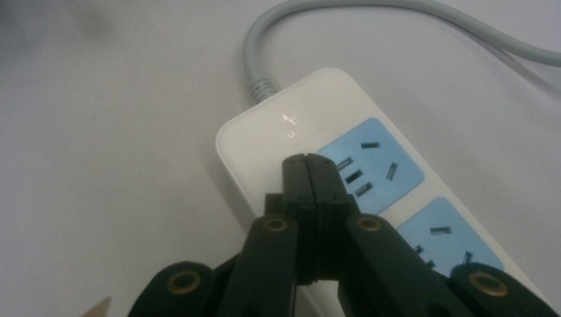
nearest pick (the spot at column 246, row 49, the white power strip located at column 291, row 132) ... The white power strip located at column 291, row 132.
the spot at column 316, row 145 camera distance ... 0.12 m.
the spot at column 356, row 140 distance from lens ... 0.12 m.
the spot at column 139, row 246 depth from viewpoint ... 0.13 m.
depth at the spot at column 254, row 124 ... 0.12 m.
